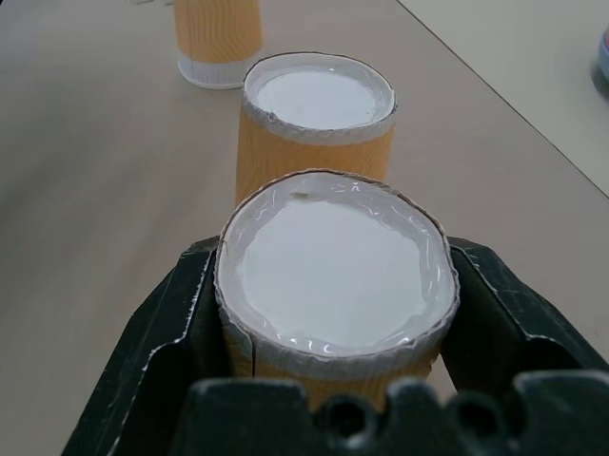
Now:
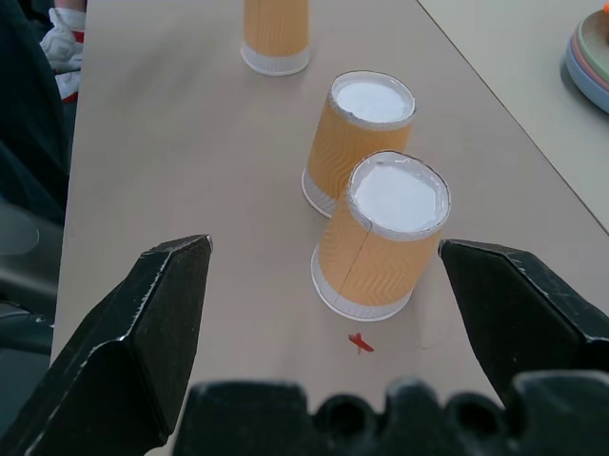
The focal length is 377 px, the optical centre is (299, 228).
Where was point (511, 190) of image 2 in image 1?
[551, 235]
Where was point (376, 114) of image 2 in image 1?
[323, 118]
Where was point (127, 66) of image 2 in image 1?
[23, 81]
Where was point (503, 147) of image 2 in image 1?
[532, 173]
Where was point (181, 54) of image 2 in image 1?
[99, 67]
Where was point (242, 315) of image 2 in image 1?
out of view
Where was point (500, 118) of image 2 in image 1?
[523, 135]
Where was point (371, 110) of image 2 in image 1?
[315, 112]
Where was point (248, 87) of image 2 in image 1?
[180, 104]
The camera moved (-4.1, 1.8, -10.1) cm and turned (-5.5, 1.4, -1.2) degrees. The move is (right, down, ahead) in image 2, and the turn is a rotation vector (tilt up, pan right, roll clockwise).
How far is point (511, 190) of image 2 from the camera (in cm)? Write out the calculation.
Match in image 1: (551, 235)
Lens distortion: small
Without the rotation = (551, 235) rotated by (5.5, -1.4, 1.2) degrees = (539, 204)
Parallax in x = 539 - 511 = 28 px
Pixels from centre = 539 - 299 = 240 px
Depth = (focal length × move right - pixels from centre × move ahead) / parallax = (377 × (-4.1) - 240 × (-10.1)) / 28 = (-1545.7 - (-2424)) / 28 = 878.3 / 28 = 31.4 cm
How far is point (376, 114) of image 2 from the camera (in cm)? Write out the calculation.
Match in image 1: (323, 118)
Lens distortion: small
Without the rotation = (323, 118) rotated by (5.5, -1.4, 1.2) degrees = (317, 78)
Parallax in x = 317 - 376 = -59 px
Pixels from centre = 317 - 299 = 18 px
Depth = (focal length × move right - pixels from centre × move ahead) / parallax = (377 × (-4.1) - 18 × (-10.1)) / (-59) = (-1545.7 - (-181.8)) / (-59) = -1363.9 / (-59) = 23.1 cm
